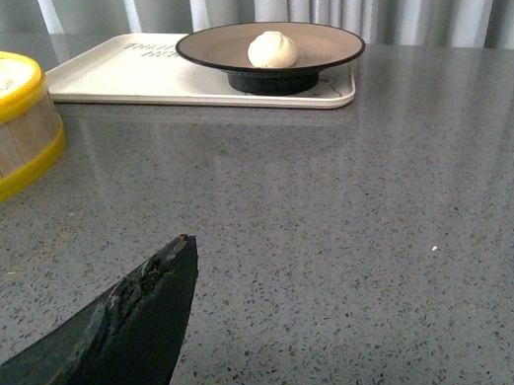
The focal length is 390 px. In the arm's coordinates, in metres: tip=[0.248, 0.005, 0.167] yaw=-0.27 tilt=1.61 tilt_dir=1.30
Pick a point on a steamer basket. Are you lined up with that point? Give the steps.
Steamer basket: at (32, 128)
Spot straight below the gripper: below the picture
Error right in the picture: about -0.229 m
Error up in the picture: about 0.199 m
Picture right, in the arm's axes = (cos(yaw), sin(yaw)) = (cos(-0.27), sin(-0.27)) = (0.964, -0.267)
Picture up, in the arm's axes = (-sin(yaw), cos(yaw)) = (0.267, 0.964)
Move = error right * picture right + error up * picture up = -0.229 * (0.964, -0.267) + 0.199 * (0.267, 0.964) = (-0.168, 0.253) m
New position = tip + move = (0.248, 0.005) + (-0.168, 0.253) = (0.080, 0.258) m
Length of the move = sqrt((-0.168)^2 + 0.253^2) = 0.304 m
Lined up (within 0.02 m)? 0.304 >= 0.02, so no
